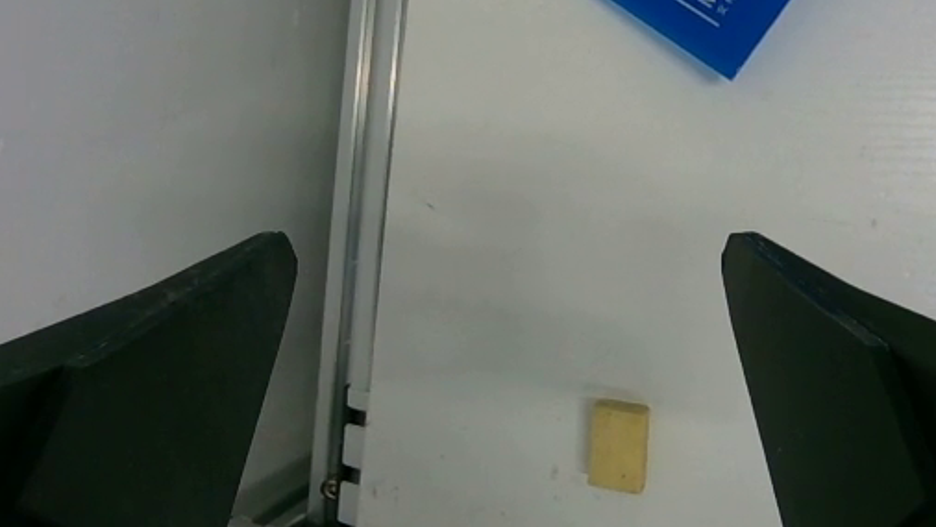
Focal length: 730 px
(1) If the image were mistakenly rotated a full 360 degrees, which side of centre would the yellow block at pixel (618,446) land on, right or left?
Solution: right
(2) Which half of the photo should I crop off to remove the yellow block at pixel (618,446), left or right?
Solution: right
